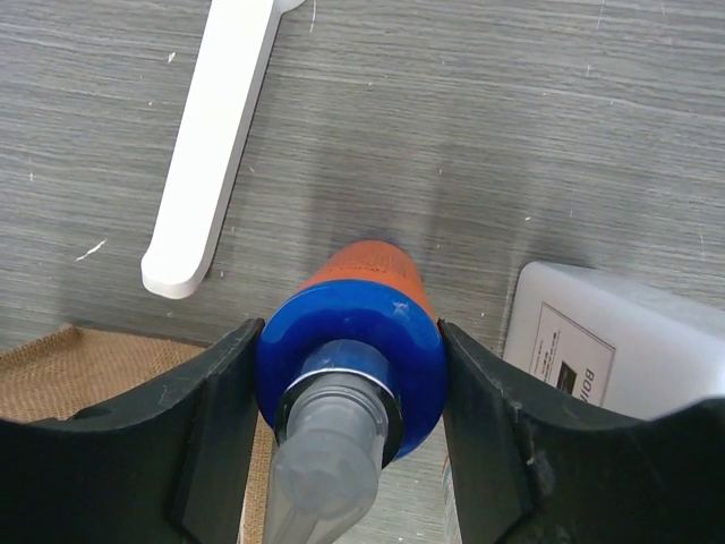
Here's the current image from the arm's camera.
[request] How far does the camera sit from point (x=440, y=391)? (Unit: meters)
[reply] Depth: 0.120 m.
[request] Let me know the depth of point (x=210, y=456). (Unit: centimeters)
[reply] Maybe 9.1 cm.
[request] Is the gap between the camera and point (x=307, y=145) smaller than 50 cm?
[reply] yes
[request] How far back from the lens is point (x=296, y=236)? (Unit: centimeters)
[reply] Looks like 25.5 cm.
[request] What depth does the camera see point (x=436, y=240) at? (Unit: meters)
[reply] Approximately 0.247 m.
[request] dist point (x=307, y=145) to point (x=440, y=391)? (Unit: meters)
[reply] I get 0.171 m.
